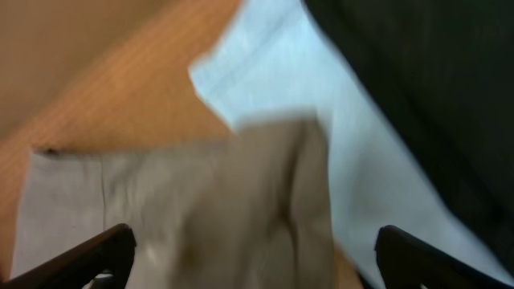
Query: How far is the fingertip position from the light-blue cloth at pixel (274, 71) in mm? Leave out the unit.
Result: 113
Query: do i go right to grab the beige garment at pixel (220, 203)? Return a boolean.
Result: false
Query: How much does the wrist need to advance for the fingertips to be even with the beige garment at pixel (220, 203) in mm? Leave out the unit.
Result: 74
